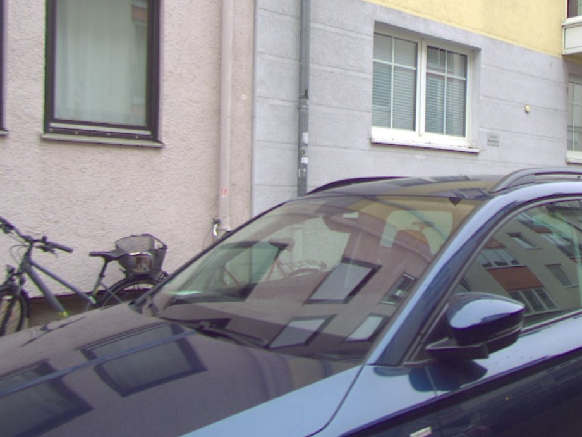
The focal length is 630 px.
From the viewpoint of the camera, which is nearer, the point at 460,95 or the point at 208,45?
the point at 208,45

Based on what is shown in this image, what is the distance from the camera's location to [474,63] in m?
7.94

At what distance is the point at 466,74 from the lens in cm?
794

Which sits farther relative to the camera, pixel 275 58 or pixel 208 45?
pixel 275 58

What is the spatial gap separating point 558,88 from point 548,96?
30 cm

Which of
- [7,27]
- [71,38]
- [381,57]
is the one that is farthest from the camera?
[381,57]

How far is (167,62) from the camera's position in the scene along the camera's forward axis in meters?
5.47

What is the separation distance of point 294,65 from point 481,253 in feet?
11.7

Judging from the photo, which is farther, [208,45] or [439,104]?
[439,104]

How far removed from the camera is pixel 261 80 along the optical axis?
5971 mm

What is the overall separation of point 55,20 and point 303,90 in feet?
7.37

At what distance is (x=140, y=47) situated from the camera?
5.75m

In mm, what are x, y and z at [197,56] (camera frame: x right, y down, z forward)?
(-820, -1386, 5623)

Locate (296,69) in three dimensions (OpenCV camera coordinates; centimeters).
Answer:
(6, -141, 616)

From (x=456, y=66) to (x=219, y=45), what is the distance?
3498 mm

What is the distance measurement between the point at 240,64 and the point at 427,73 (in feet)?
8.68

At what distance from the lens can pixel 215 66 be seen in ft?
18.8

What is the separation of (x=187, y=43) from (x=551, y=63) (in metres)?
5.71

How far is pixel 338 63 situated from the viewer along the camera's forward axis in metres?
6.49

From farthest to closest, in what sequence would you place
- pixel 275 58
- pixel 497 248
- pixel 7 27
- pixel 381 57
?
pixel 381 57, pixel 275 58, pixel 7 27, pixel 497 248

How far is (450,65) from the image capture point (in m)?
7.76

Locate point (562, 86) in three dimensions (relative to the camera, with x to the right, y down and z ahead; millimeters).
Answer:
(4018, -1872, 8915)

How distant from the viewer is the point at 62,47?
5334mm
